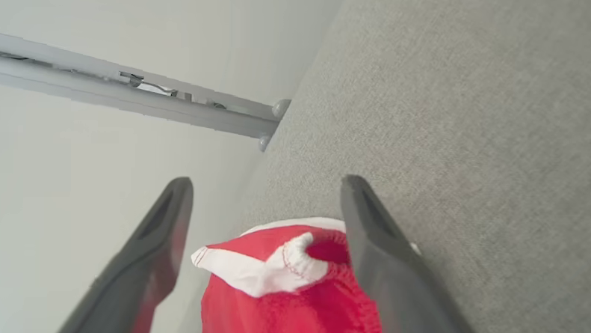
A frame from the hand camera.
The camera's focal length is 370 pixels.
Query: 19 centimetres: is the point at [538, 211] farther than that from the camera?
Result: No.
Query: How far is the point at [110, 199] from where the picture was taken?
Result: 66.9 centimetres.
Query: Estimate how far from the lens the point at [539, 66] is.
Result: 15.9 centimetres.
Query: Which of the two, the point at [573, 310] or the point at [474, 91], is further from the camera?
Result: The point at [474, 91].
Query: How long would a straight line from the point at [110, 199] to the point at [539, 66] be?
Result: 68.6 centimetres.
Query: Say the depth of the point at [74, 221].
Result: 68.5 centimetres.
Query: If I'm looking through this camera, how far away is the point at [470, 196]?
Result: 17.5 centimetres.
